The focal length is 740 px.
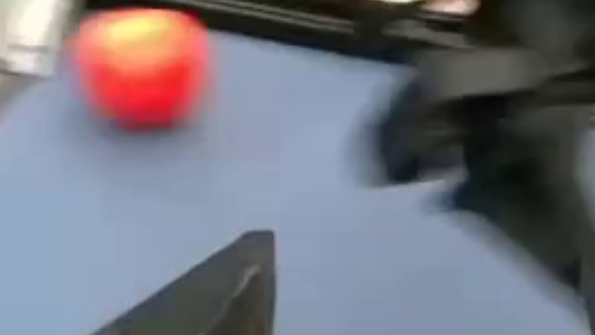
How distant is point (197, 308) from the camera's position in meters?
0.08

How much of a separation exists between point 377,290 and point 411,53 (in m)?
0.23

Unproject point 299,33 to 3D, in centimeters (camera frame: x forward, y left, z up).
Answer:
(55.9, -0.3, 10.3)

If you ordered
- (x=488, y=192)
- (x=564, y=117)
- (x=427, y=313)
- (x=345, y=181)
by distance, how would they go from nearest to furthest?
(x=564, y=117)
(x=488, y=192)
(x=427, y=313)
(x=345, y=181)

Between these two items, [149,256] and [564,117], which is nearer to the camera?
[564,117]

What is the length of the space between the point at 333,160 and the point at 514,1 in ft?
0.69

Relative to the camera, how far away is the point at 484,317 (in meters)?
0.36

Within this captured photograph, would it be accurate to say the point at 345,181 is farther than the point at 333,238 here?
Yes

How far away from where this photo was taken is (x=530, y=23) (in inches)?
9.84

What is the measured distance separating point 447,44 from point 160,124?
0.22m

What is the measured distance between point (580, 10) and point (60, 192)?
0.29 metres

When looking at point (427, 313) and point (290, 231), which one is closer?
point (427, 313)

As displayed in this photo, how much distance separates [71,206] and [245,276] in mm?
338

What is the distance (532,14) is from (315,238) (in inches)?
7.42

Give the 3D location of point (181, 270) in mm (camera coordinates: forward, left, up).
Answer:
(376, 57, -51)

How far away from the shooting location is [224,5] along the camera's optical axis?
575 mm

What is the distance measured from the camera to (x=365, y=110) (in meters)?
0.50

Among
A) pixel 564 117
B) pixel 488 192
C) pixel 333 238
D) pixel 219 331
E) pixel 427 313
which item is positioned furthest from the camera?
pixel 333 238

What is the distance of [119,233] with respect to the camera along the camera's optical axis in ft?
1.29

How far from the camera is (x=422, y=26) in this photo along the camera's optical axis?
56.4 cm

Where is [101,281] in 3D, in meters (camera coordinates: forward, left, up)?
(0.366, 0.093, -0.054)

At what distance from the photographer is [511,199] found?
0.23 metres

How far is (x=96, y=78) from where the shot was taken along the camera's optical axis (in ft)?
1.43
